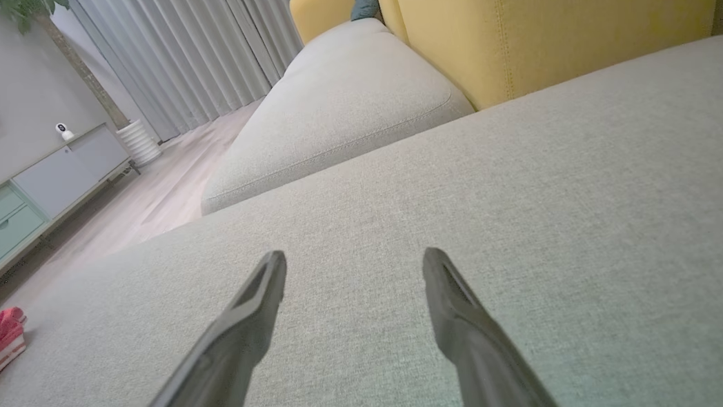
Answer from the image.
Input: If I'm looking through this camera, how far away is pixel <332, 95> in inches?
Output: About 29.8 inches
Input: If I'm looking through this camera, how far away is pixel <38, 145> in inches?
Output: About 95.1 inches
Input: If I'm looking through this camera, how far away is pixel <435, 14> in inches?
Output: About 28.8 inches
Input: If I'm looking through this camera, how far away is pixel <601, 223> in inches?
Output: About 7.6 inches
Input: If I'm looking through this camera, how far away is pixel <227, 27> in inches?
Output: About 133.6 inches
